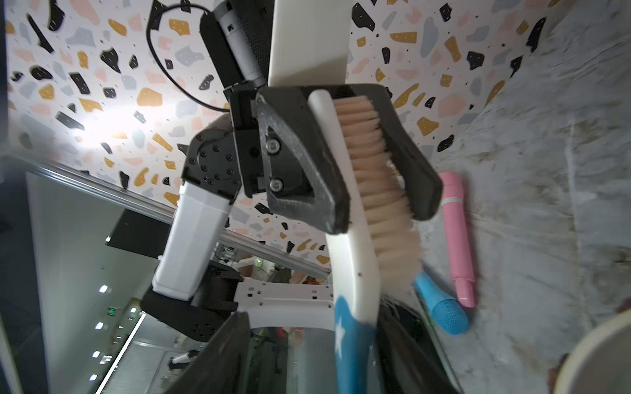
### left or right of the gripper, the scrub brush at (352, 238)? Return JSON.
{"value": "right"}

